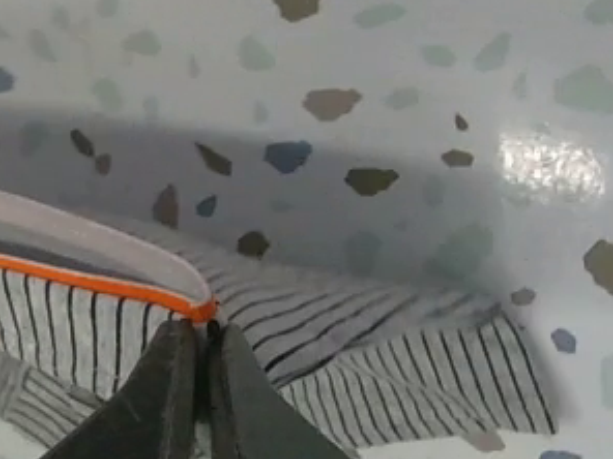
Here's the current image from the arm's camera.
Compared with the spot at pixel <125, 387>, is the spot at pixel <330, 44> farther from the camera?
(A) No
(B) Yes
(B)
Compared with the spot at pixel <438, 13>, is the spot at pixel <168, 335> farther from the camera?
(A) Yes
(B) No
(B)
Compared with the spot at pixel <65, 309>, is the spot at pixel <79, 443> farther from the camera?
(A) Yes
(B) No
(B)
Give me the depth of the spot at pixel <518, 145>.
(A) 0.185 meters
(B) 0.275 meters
(B)
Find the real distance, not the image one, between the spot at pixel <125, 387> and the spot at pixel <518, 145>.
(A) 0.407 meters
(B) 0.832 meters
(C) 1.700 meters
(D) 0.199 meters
(D)
